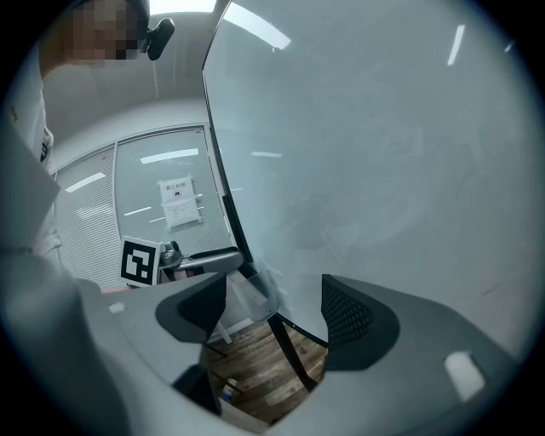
The distance between the lens and pixel <321, 132> is 9 cm.
Along the camera's viewing axis, pixel <333, 211> is 11 cm out.
In camera coordinates, pixel <297, 330> has a depth of 21 cm.
